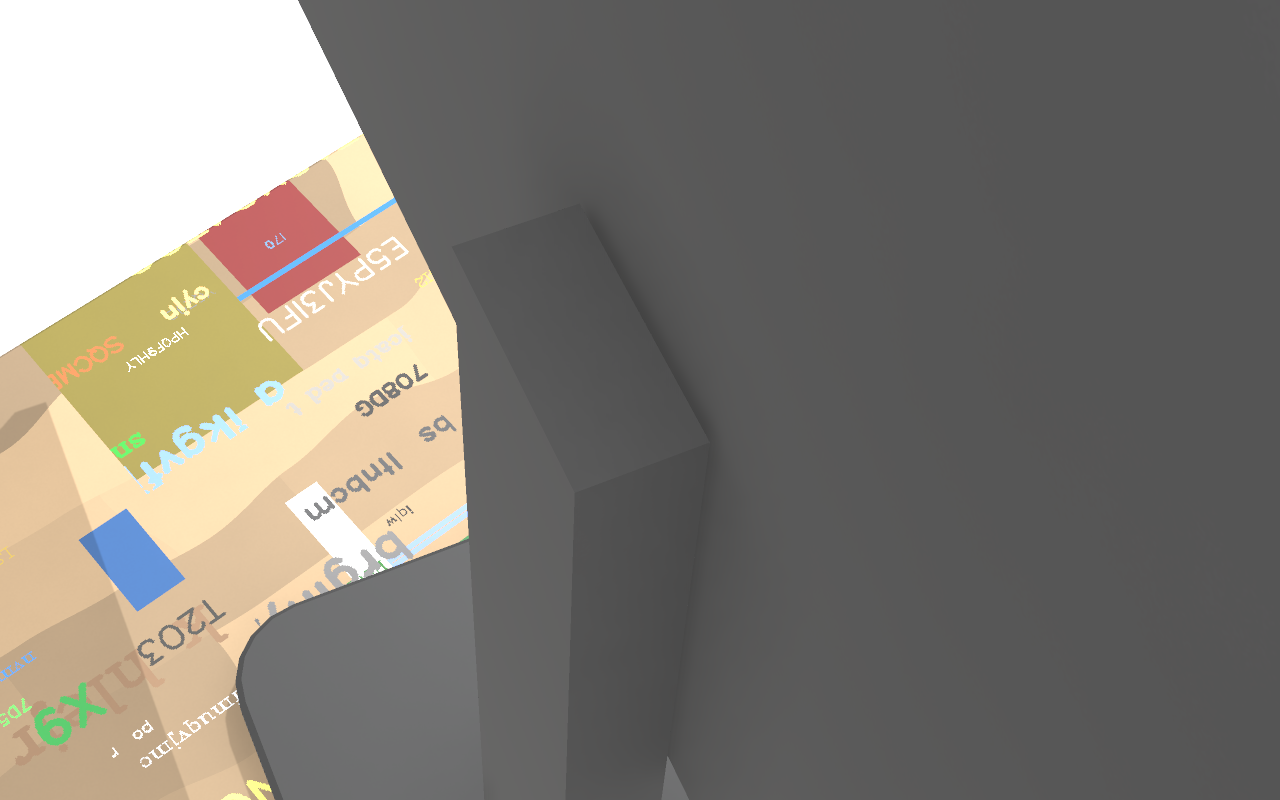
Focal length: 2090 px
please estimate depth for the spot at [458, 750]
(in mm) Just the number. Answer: 611
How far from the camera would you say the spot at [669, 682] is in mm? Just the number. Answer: 436
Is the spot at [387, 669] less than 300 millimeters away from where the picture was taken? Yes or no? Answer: No
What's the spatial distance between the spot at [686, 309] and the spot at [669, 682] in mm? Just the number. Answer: 116
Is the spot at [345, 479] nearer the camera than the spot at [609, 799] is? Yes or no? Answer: No
